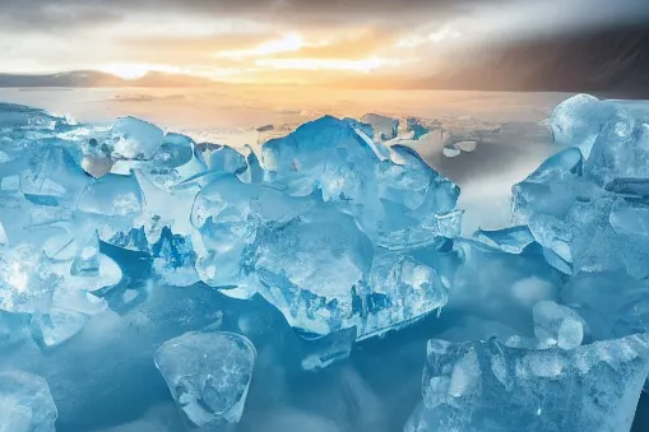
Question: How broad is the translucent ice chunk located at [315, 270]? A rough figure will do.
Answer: 0.4 metres

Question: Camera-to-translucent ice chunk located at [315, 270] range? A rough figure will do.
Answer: 1.5 metres or so.

